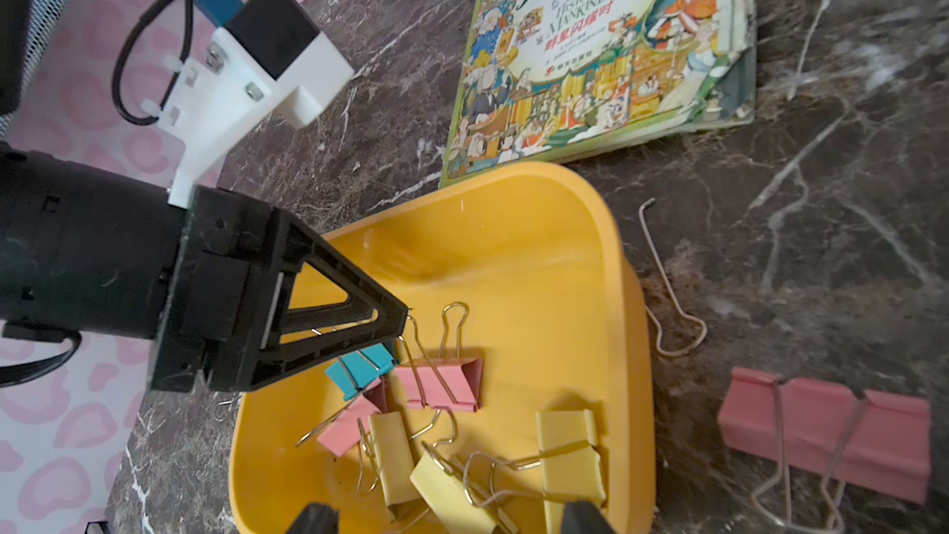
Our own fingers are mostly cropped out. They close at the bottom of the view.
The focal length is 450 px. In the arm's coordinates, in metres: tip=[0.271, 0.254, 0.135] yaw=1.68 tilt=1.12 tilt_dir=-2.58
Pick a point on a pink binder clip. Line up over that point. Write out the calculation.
Pink binder clip: pixel (443, 381)
Spot straight below the gripper: (652, 530)
Error right in the image: about -0.089 m
Error up in the image: about 0.065 m
Image right, in the arm's axes = (cos(yaw), sin(yaw)) = (cos(1.68), sin(1.68)) = (-0.109, 0.994)
Image up, in the arm's axes = (-sin(yaw), cos(yaw)) = (-0.994, -0.109)
Move = error right * image right + error up * image up = -0.089 * (-0.109, 0.994) + 0.065 * (-0.994, -0.109) = (-0.055, -0.096) m
Goal = tip + move = (0.271, 0.254) + (-0.055, -0.096) = (0.216, 0.158) m
Distance to move = sqrt((-0.055)^2 + (-0.096)^2) = 0.111 m
Lined up already (within 0.02 m)? 0.111 >= 0.02, so no
